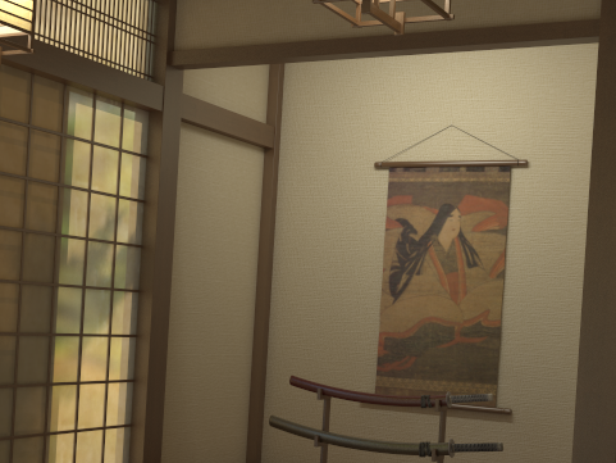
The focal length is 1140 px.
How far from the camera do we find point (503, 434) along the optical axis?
6.80 metres

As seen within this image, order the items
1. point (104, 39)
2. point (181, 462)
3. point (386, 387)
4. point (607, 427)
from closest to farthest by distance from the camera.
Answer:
point (607, 427) < point (104, 39) < point (181, 462) < point (386, 387)

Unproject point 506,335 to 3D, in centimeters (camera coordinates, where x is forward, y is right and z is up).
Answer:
(685, 117, -62)

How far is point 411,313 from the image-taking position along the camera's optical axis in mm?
7098

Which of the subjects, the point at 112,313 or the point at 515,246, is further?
the point at 515,246

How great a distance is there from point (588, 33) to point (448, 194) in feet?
6.04

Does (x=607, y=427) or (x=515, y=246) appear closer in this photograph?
(x=607, y=427)

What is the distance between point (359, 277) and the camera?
7.28 m

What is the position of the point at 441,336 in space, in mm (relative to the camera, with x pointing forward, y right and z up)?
(6998, 808, -643)

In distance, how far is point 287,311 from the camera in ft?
24.5

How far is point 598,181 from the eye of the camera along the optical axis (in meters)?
5.28

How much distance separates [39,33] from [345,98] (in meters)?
2.49

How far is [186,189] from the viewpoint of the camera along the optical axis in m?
6.69

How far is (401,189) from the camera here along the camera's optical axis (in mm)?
7195

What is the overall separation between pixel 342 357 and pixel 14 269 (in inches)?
103

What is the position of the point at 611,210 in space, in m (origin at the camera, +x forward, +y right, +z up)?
(5.24, 1.35, 0.08)

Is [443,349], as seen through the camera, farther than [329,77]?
No

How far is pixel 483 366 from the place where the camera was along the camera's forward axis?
270 inches

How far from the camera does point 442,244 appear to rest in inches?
278

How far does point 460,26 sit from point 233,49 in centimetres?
124

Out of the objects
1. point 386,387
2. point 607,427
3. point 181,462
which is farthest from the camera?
point 386,387

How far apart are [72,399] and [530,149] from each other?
307cm

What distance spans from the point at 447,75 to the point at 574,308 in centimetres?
162
